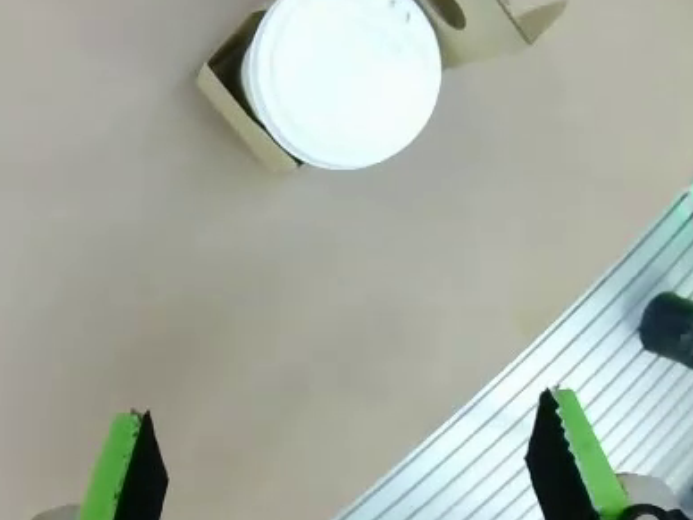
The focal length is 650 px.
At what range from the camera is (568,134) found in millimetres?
518

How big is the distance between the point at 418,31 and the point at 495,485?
59.5 centimetres

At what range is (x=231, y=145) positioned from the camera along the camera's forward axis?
44.2 cm

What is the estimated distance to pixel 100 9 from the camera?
0.400 m

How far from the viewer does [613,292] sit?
28.80 inches

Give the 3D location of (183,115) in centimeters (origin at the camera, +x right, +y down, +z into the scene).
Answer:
(-11.2, -10.0, 42.9)

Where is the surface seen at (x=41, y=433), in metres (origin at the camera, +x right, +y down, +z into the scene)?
(-0.225, 0.130, 0.434)

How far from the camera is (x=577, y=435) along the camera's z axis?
118mm

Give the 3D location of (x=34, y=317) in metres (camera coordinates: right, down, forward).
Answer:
(-0.219, 0.041, 0.421)

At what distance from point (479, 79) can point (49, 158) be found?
0.325 metres

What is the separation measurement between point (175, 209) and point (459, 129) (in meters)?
0.222

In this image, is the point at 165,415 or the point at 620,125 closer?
the point at 165,415

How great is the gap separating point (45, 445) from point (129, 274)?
0.149 metres

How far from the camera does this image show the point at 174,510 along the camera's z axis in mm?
472

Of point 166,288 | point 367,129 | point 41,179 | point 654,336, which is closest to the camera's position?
point 367,129

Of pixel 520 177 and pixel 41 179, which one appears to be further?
pixel 520 177

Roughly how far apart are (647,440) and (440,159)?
55.2cm

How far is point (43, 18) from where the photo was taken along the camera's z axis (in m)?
0.390

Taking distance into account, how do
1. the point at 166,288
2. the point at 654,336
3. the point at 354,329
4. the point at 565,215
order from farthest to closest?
1. the point at 654,336
2. the point at 565,215
3. the point at 354,329
4. the point at 166,288

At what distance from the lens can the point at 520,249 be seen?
52.1cm

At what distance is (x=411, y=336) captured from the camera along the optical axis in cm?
50.5

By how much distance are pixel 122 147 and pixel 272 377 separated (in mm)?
200

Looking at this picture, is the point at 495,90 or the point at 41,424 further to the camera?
the point at 495,90
